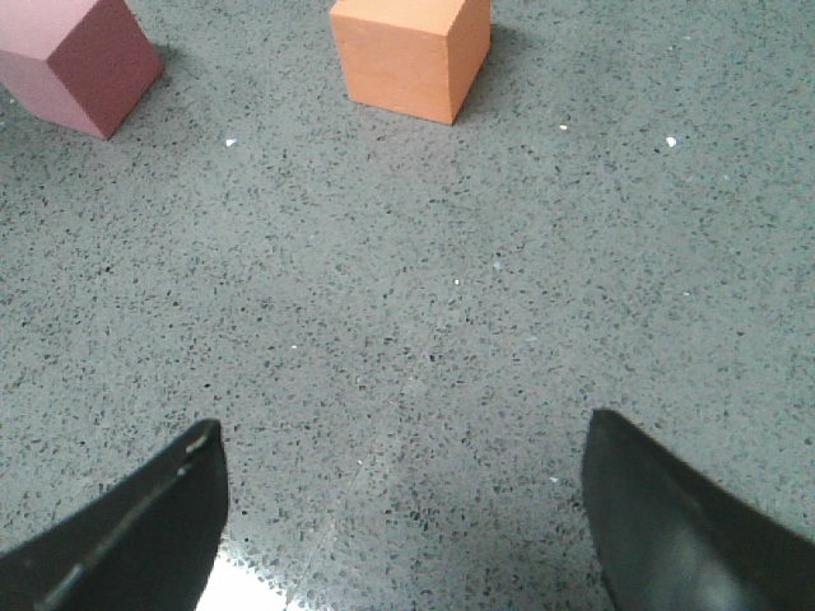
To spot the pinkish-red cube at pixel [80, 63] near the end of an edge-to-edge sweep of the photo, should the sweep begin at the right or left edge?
right
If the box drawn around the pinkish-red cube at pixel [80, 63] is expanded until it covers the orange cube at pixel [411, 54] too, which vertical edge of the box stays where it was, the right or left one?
left
